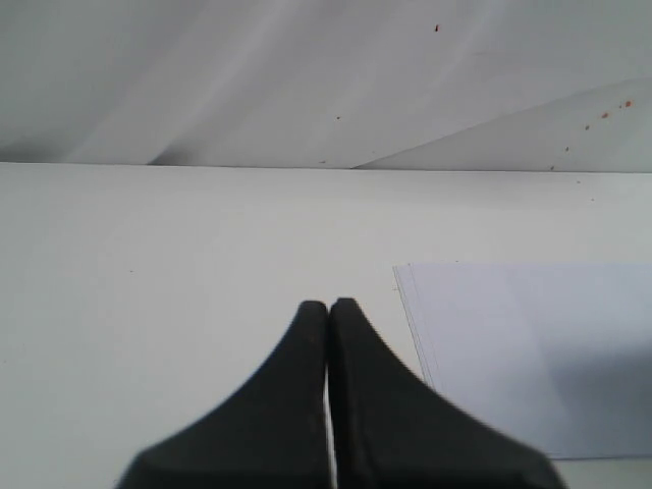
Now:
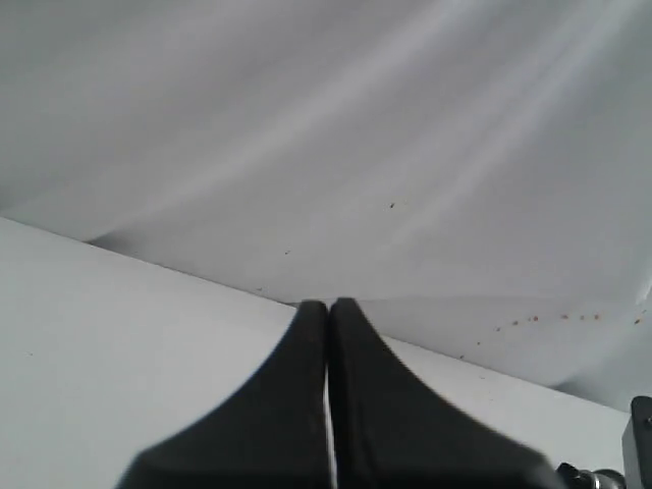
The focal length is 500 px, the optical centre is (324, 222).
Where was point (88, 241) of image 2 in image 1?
[149, 163]
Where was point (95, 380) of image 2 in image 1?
[192, 279]
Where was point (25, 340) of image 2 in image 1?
[121, 261]
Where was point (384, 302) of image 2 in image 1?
[453, 136]
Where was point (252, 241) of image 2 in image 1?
[300, 115]
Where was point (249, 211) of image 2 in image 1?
[286, 84]
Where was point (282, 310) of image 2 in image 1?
[350, 176]
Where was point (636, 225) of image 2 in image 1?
out of view
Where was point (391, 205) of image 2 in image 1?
[435, 26]
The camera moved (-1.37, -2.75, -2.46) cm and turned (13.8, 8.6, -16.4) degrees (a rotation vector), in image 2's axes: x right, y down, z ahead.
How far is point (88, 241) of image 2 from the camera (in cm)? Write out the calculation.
Same point in image 1: (149, 163)
Lens distortion: small
Corrected for the turn = (149, 163) rotated by (-13.8, -8.6, 16.4) degrees = (71, 222)
Parallax in y = 222 - 241 = -19 px
Pixels from centre = 222 - 222 = 0 px
Depth = (focal length * move down - pixels from centre * move ahead) / parallax = (500 * (-2.75) - 0 * (-2.46)) / (-19) = (-1375 - 0) / (-19) = -1375 / (-19) = 72.4 cm
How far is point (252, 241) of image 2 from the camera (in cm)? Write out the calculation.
Same point in image 1: (300, 115)
Lens distortion: small
Corrected for the turn = (300, 115) rotated by (-13.8, -8.6, 16.4) degrees = (240, 222)
Parallax in y = 222 - 241 = -19 px
Pixels from centre = 222 - 222 = 0 px
Depth = (focal length * move down - pixels from centre * move ahead) / parallax = (500 * (-2.75) - 0 * (-2.46)) / (-19) = (-1375 - 0) / (-19) = -1375 / (-19) = 72.4 cm
